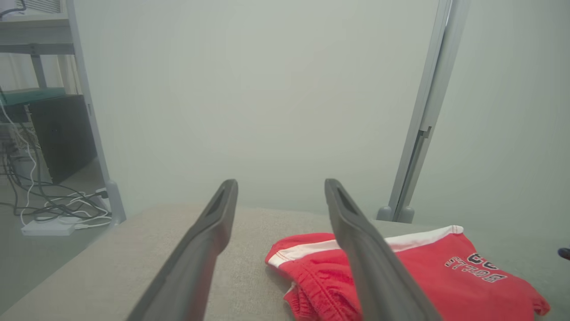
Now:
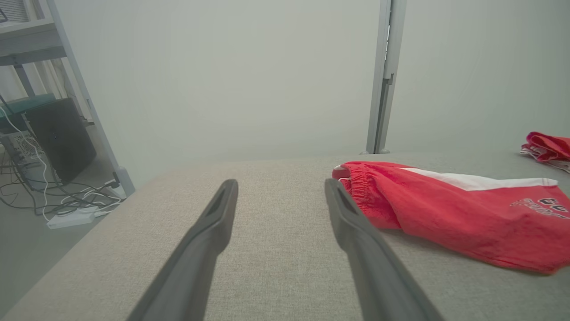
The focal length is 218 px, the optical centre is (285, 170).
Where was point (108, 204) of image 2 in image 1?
[93, 217]
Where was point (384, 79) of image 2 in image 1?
[420, 131]
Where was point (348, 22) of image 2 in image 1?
[388, 64]
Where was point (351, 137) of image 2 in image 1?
[373, 188]
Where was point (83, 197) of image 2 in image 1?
[68, 203]
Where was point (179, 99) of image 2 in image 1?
[188, 119]
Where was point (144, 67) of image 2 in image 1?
[156, 80]
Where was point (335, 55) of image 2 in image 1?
[369, 97]
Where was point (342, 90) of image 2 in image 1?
[371, 136]
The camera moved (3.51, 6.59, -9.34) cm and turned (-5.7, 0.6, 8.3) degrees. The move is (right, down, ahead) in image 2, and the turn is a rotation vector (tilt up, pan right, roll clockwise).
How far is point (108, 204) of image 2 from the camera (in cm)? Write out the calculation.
Same point in image 1: (93, 217)
Lens distortion: too large to triangulate
Depth ~ 104.7 cm
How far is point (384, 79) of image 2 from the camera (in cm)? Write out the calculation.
Same point in image 1: (420, 131)
Lens distortion: small
Corrected for the turn = (420, 131) rotated by (5.7, -0.6, -8.3) degrees = (412, 89)
Disparity in x = 412 - 384 = 28 px
Pixels from centre = 412 - 285 = 127 px
Depth = (focal length * move right - pixels from centre * move ahead) / disparity = (218 * 3.51 - 127 * (-9.34)) / 28 = (765.18 - (-1186.18)) / 28 = 1951.36 / 28 = 69.7 cm
